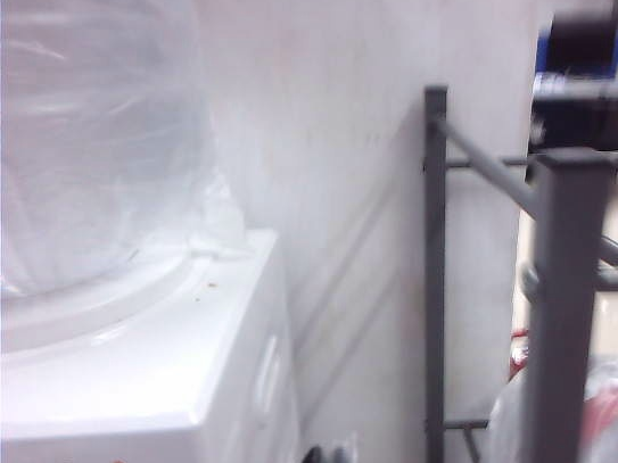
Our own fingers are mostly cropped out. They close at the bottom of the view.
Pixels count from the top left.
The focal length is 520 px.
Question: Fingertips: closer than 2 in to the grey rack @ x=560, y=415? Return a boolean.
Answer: False

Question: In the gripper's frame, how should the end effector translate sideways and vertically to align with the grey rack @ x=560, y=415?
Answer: Right 3.1 in, down 3.0 in

